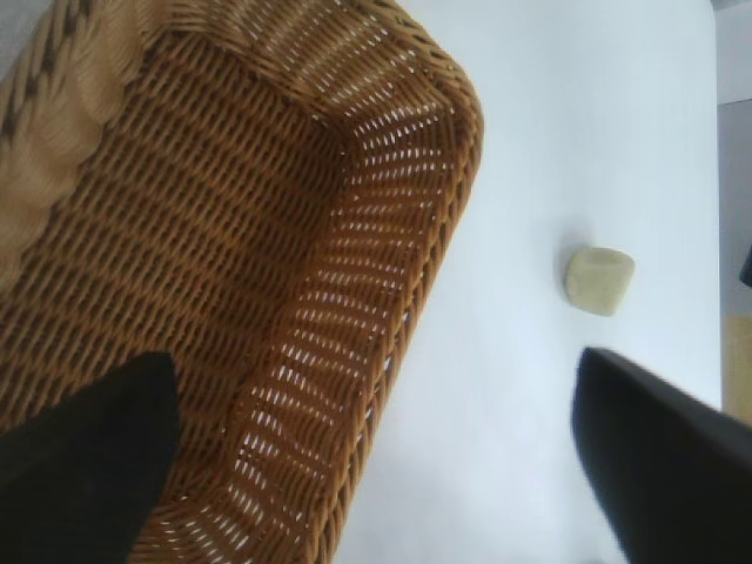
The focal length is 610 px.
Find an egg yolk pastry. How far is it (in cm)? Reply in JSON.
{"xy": [599, 281], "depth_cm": 51.2}
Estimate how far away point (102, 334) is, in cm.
28.5
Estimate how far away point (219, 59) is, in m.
0.320
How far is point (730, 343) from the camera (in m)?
0.739
